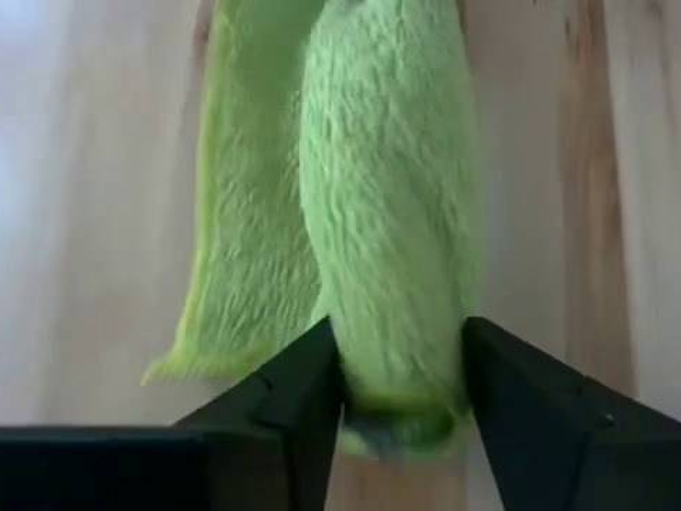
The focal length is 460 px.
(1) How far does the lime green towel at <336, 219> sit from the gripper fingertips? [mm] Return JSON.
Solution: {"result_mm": 35}
